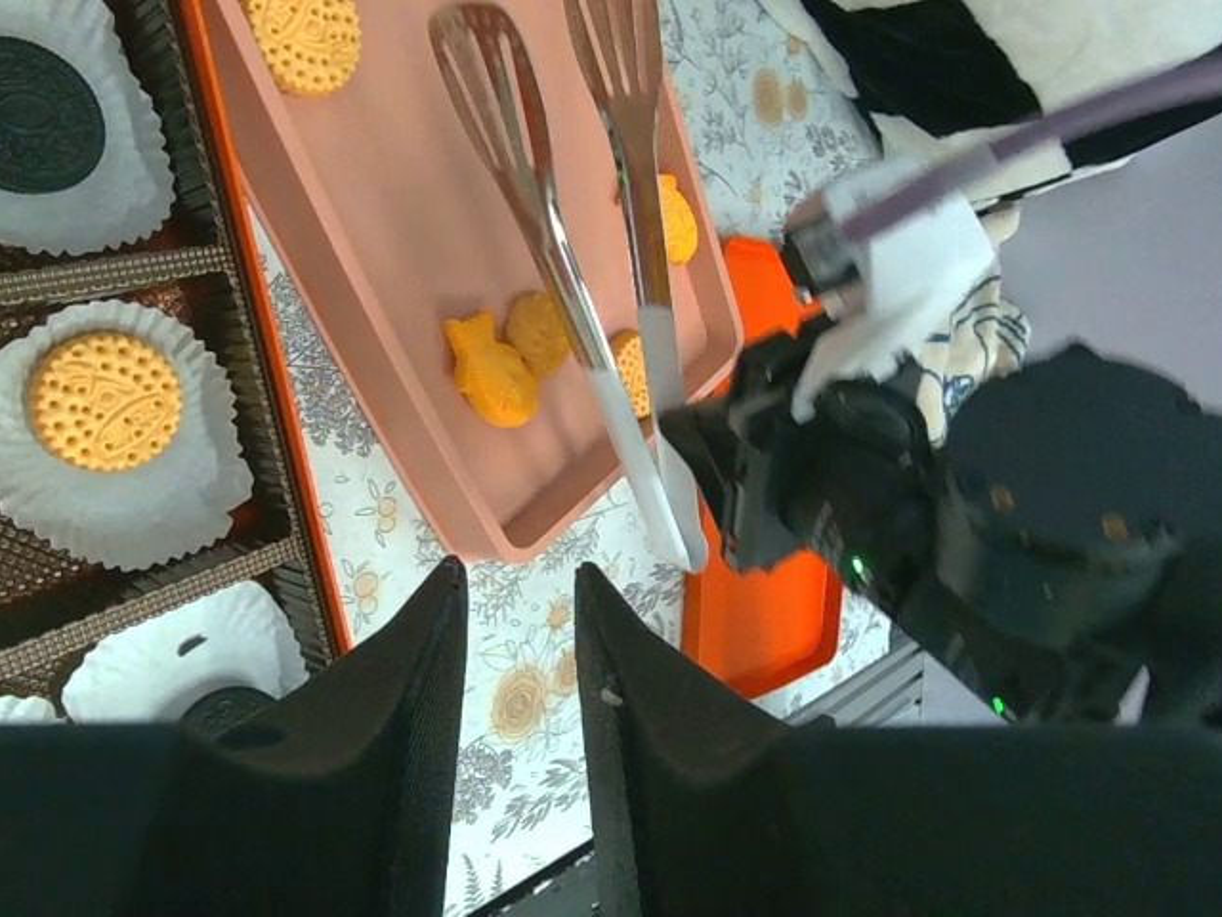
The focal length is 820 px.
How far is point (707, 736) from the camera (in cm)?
7.3
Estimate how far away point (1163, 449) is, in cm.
17.8
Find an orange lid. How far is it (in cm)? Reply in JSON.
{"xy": [758, 616], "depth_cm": 61.5}
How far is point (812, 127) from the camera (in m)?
0.61
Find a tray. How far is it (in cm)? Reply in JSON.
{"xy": [377, 199], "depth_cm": 34.1}
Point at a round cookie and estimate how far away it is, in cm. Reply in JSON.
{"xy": [105, 386], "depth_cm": 27.5}
